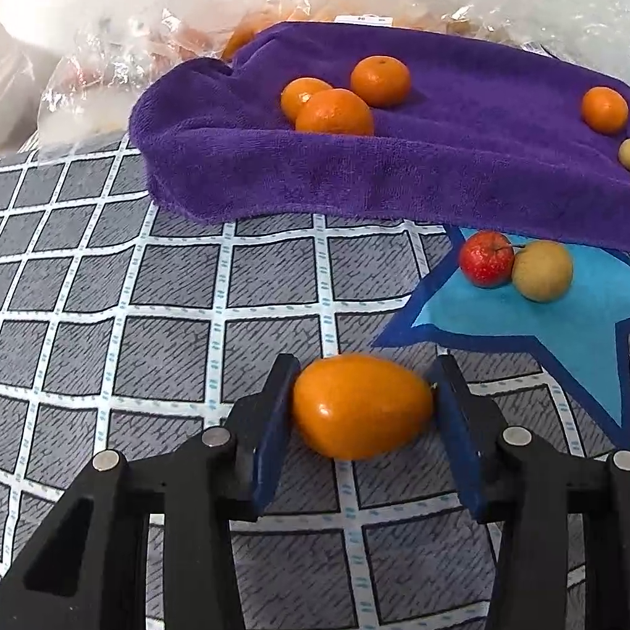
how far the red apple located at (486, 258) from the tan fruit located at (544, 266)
The real-world distance between the red apple located at (486, 258) and the tan fruit located at (544, 266) is approximately 0.9 inches.

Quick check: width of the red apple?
The real-world width of the red apple is close to 0.9 inches.

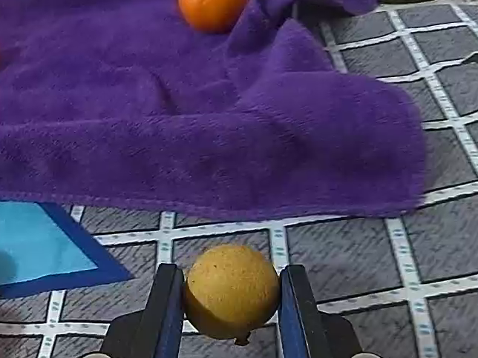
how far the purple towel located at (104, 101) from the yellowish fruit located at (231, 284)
The real-world distance between the purple towel located at (104, 101) and the yellowish fruit located at (231, 284) is approximately 6.2 inches.

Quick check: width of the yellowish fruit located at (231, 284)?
The real-world width of the yellowish fruit located at (231, 284) is close to 1.0 inches.

